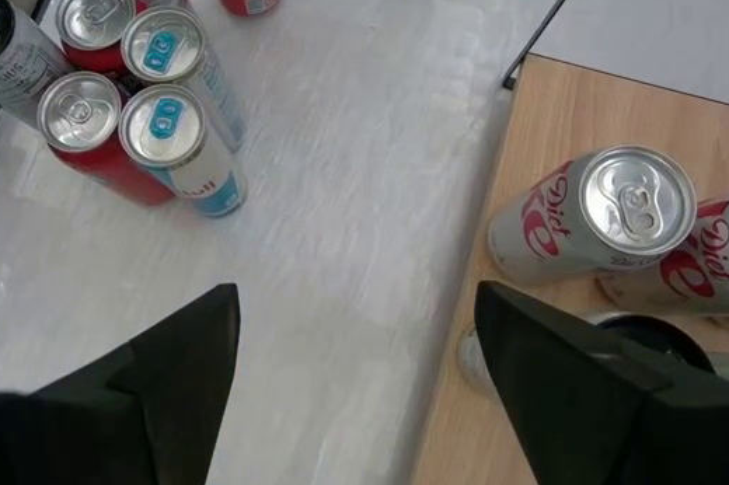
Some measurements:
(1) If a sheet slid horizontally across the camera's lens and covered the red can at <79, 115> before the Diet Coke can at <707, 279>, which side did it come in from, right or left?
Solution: left
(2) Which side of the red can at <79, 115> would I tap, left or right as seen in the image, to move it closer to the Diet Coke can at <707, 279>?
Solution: left
